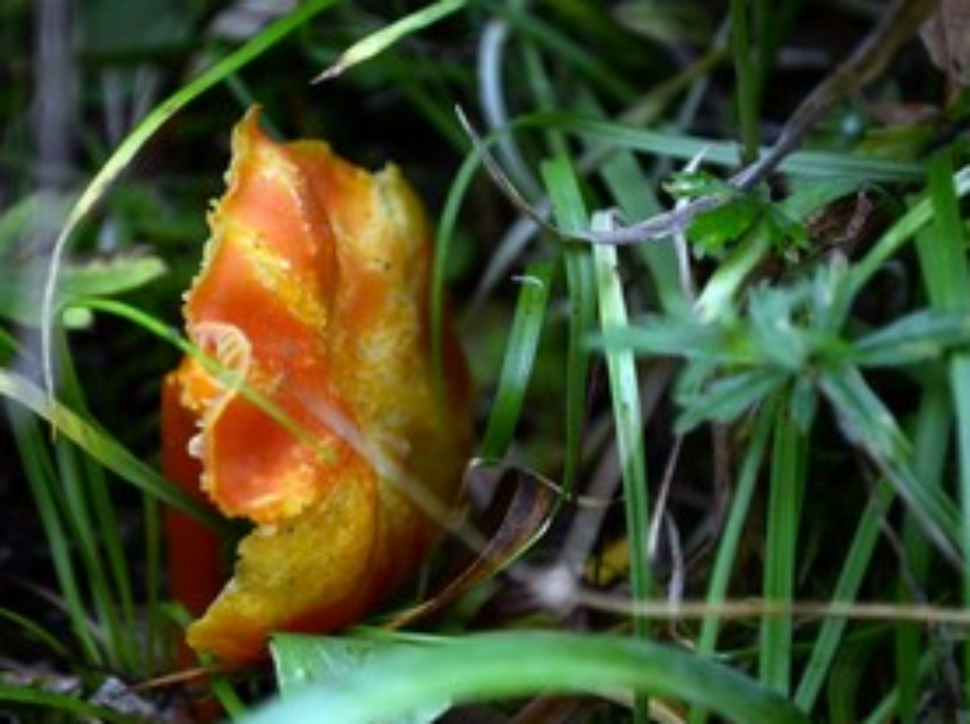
[INFO] the orange mushroom observed depth (inches): 10.5
[INFO] the orange mushroom width (real) (inches): 1.2
[INFO] the orange mushroom actual length (inches): 2.0
